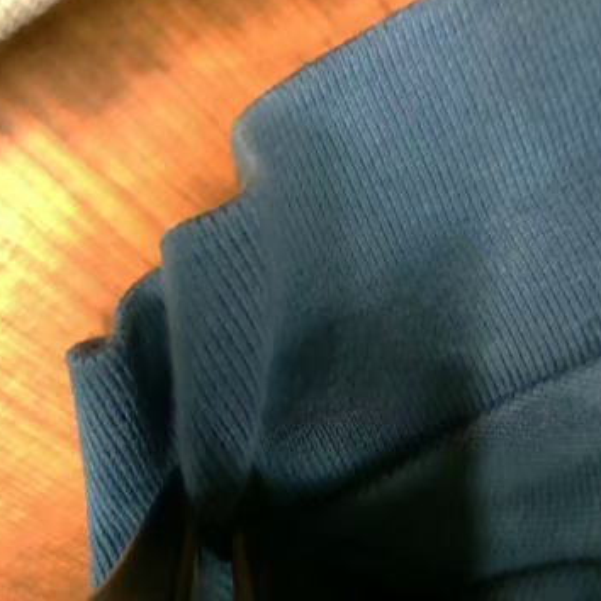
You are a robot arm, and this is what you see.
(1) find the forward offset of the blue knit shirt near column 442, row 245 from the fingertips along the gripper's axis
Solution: ~2.2 cm.
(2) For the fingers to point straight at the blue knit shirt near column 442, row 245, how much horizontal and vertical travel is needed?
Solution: 4.1 cm right and 3.7 cm up.
